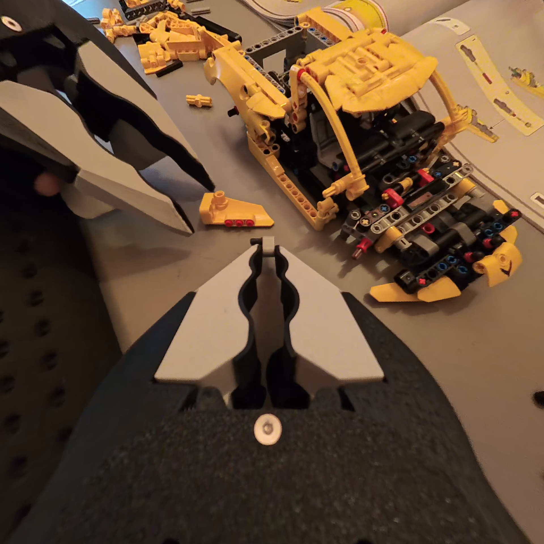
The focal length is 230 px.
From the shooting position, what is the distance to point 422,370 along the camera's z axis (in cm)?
6.5

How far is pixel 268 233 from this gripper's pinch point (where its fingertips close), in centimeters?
2.8

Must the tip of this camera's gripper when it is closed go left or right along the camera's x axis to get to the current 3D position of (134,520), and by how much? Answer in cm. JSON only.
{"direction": "left", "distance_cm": 2.2}

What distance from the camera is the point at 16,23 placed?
4.16 inches

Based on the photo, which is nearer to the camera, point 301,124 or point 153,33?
point 301,124

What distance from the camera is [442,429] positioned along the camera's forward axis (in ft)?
0.173

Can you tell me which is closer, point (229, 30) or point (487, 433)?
point (487, 433)

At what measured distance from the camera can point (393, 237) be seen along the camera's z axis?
141 millimetres

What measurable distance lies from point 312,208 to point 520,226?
0.502ft

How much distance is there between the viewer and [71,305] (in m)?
0.145

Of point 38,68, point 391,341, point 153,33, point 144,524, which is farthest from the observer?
point 153,33

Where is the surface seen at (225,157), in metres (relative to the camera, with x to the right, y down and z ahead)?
(-0.042, -0.102, 0.204)

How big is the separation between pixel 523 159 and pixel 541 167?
14 millimetres

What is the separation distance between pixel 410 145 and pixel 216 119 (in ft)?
0.570

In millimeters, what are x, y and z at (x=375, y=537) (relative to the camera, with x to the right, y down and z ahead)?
(17, 43, 37)

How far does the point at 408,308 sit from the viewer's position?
0.152 meters

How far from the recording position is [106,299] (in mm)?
162

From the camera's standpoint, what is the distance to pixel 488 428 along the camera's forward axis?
0.416 feet

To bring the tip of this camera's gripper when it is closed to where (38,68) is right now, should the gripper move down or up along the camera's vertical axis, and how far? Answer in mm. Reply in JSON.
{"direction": "up", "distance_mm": 95}

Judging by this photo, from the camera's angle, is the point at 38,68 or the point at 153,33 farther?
the point at 153,33

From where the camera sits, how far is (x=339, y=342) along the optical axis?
74 mm

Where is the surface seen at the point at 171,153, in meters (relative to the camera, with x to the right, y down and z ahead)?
(-0.072, -0.084, 0.162)

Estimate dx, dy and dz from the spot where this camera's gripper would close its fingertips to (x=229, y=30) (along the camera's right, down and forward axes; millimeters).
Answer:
(-47, -257, 105)

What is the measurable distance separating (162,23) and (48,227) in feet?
0.897

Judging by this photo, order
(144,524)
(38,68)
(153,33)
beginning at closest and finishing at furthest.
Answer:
(144,524), (38,68), (153,33)

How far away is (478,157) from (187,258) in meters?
0.249

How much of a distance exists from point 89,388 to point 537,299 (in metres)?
0.280
